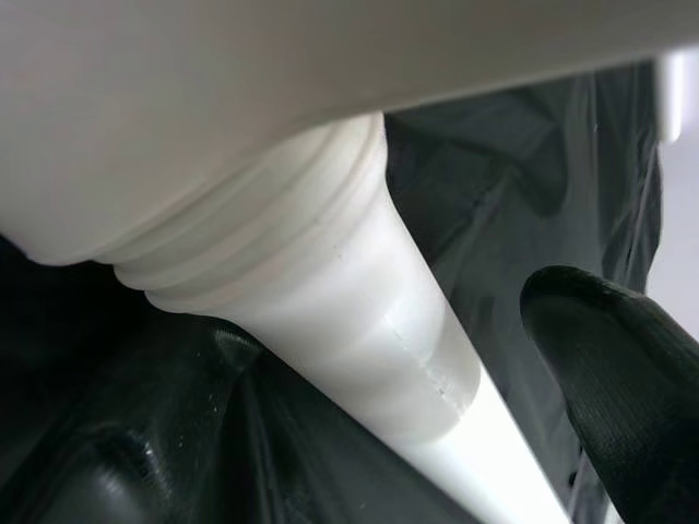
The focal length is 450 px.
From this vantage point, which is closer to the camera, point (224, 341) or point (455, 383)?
point (224, 341)

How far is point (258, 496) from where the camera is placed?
8.4cm

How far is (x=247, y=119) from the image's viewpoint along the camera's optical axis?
0.089 m

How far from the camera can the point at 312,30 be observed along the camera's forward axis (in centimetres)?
8.8

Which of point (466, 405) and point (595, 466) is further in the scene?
point (466, 405)

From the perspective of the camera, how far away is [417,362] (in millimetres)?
94

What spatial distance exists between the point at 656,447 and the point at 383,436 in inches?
2.36

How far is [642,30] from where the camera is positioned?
83mm

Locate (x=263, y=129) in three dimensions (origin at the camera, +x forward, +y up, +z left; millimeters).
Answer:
(88, 27, 18)

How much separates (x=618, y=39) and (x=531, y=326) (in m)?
0.058

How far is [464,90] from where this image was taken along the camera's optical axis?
0.088 m

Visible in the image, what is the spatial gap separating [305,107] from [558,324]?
65mm

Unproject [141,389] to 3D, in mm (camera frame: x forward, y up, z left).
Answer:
(61, -18, 30)

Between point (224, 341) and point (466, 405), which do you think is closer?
point (224, 341)

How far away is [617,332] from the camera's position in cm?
7.0

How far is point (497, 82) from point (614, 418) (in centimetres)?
6.4

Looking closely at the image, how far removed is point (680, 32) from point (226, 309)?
9.6 cm

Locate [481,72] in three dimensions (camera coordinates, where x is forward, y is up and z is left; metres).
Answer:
(0.087, 0.037, -0.025)

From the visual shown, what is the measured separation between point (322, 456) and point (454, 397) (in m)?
0.034

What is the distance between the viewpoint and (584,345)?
0.244ft

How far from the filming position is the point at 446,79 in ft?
0.286
